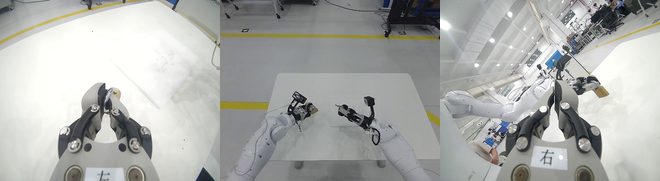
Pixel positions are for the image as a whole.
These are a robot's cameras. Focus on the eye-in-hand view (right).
Q1. Which of the surface at <505, 87> and the padlock at <601, 92> is the camera farther from?
A: the padlock at <601, 92>
B: the surface at <505, 87>
A1. B

Q2. Depth of the surface at <530, 51> from the viewer?
A: 11.26 metres
B: 5.92 metres
C: 40.81 metres
D: 21.44 metres
A2. B

Q3. Of the surface at <502, 72> and the surface at <602, 135>, which is a longer way from the camera?
A: the surface at <502, 72>
B: the surface at <602, 135>
A3. A

